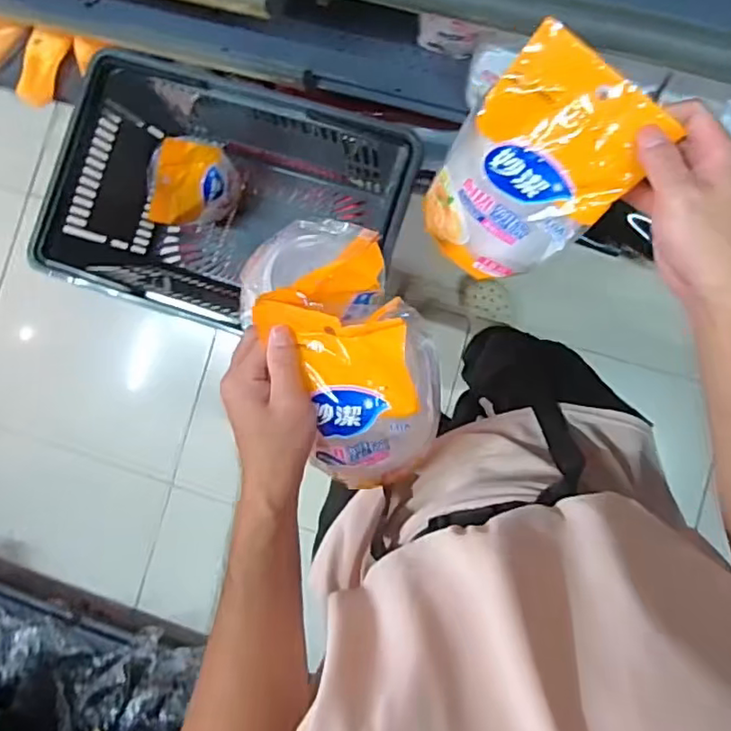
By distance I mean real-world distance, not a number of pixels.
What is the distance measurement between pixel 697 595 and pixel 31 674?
160.9 centimetres

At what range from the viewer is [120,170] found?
915 mm

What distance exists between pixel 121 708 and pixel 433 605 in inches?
54.62

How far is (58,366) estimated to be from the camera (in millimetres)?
1896

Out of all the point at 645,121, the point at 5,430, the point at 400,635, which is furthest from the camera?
the point at 5,430

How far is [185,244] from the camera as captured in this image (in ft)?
3.639

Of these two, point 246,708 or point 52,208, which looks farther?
point 52,208

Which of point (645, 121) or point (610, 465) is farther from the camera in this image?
point (610, 465)

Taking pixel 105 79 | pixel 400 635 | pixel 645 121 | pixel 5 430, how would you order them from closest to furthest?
pixel 400 635, pixel 645 121, pixel 105 79, pixel 5 430

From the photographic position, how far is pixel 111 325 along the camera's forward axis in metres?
1.910

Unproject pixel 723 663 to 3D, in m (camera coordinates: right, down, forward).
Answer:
(0.141, 0.114, 0.258)

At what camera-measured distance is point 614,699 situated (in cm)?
24.9

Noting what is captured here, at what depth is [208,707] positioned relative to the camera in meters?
0.438

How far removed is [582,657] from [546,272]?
4.758 feet

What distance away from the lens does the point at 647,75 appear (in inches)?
30.41

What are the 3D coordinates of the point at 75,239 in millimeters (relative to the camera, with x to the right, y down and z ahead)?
(-438, -197, 875)

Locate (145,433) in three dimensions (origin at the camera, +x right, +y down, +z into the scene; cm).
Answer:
(-73.5, 20.1, 202.7)

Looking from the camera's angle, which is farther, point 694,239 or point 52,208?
point 52,208

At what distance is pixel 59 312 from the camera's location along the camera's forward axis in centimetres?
186.9

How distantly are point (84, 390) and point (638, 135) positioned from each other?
1.898 m

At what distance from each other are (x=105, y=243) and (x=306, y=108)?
40.6 centimetres

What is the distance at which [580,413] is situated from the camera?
606 millimetres

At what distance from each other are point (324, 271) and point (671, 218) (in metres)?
0.249
